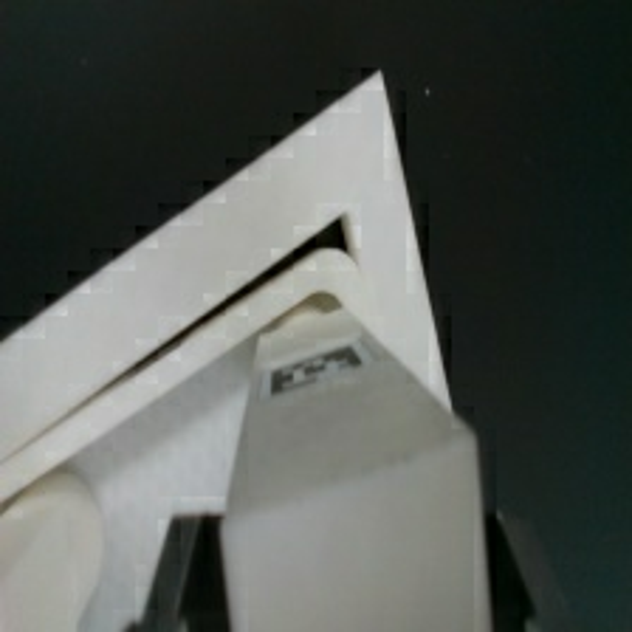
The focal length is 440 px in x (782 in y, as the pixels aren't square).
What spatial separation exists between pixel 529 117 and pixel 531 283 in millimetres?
38

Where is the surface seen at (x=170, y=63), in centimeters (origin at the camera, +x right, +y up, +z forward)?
(-5.6, 5.2, 16.6)

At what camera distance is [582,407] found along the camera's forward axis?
19.5 centimetres

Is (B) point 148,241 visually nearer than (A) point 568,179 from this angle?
Yes

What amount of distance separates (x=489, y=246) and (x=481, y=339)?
0.072 ft

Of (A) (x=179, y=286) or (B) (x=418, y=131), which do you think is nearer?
(A) (x=179, y=286)

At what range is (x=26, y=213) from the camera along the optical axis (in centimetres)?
16.6

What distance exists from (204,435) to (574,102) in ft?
0.550

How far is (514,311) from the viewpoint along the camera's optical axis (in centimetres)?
18.8

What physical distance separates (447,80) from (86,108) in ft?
0.450

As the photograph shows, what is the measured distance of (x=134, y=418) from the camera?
17.6 centimetres

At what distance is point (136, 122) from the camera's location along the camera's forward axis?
0.548 ft

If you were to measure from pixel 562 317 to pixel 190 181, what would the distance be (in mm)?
156

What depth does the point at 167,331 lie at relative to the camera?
0.487 ft

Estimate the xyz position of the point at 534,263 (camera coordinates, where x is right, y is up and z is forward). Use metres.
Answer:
(0.089, 0.011, 0.186)

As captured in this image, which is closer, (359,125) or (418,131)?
(359,125)

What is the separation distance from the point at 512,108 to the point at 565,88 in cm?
2.3

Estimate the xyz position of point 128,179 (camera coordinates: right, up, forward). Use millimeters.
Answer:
(-72, 28, 168)

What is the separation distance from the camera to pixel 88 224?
0.553 feet

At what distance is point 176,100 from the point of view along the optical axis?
16.8 centimetres

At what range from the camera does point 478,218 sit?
182mm
